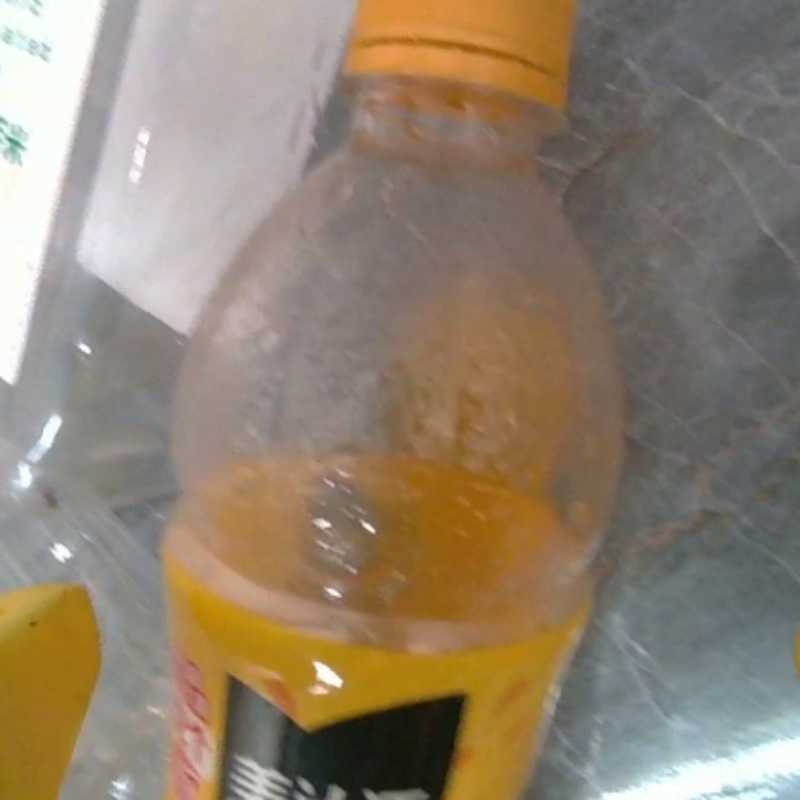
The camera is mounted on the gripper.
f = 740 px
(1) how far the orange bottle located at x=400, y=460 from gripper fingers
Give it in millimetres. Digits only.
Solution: 22
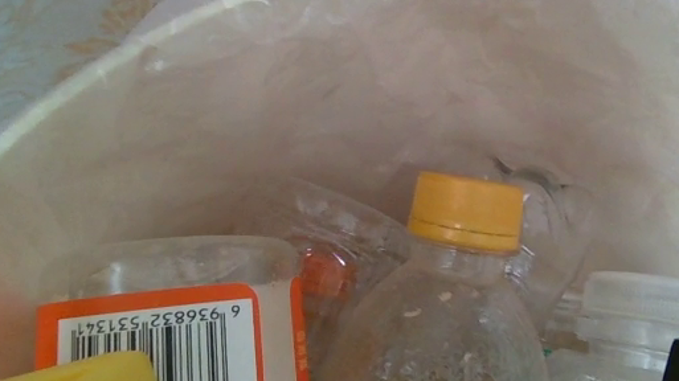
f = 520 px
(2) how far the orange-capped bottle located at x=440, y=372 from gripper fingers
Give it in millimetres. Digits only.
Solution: 37
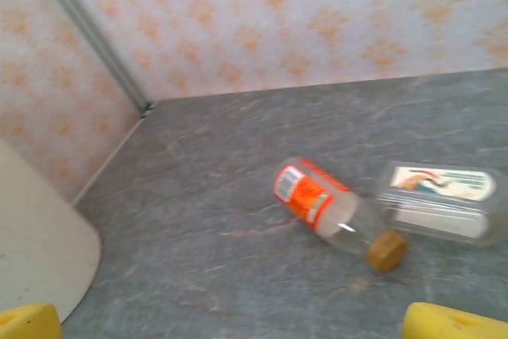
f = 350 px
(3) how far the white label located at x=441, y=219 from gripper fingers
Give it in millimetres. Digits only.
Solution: 285
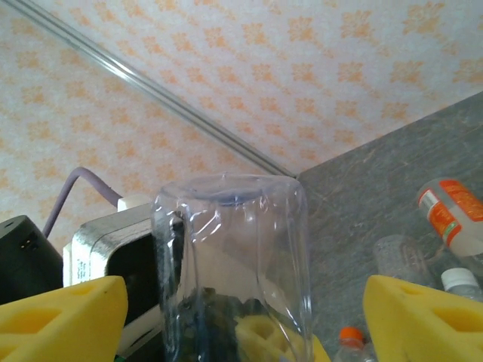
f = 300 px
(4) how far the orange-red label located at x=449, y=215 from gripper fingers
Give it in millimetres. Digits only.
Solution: 343
